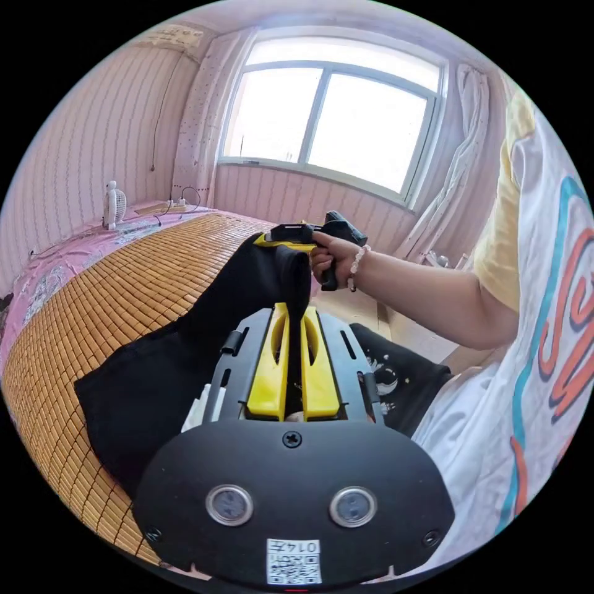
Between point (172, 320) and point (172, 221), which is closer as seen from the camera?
point (172, 320)

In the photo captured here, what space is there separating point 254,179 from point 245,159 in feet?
1.004

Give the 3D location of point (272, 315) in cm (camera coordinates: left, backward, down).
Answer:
(1.8, -10.8, 0.8)

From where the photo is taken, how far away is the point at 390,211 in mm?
1276

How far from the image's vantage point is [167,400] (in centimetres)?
21.1

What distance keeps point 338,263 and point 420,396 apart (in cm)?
23.5

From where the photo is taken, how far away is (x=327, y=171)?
1343 millimetres

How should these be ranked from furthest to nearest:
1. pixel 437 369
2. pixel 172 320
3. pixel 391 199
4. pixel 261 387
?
pixel 391 199
pixel 172 320
pixel 437 369
pixel 261 387

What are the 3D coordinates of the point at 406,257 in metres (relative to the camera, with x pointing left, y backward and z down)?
(-0.908, -1.315, -0.390)

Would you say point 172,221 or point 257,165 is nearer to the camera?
point 172,221

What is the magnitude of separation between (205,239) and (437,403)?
97.0 cm

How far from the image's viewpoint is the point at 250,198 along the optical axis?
1.582 metres

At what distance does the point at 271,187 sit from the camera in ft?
4.820

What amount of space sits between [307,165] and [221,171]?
930 mm

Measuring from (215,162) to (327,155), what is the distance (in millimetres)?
1159

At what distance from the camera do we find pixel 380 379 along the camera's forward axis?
231 millimetres

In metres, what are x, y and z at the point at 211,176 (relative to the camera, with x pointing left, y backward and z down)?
(0.953, -1.429, -1.342)

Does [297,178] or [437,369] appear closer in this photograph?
[437,369]

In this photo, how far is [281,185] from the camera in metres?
1.432

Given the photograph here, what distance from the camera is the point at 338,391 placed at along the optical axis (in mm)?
66

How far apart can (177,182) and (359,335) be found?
2.456 meters

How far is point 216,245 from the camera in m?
0.713

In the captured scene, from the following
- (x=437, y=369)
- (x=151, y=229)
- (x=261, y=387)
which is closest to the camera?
(x=261, y=387)
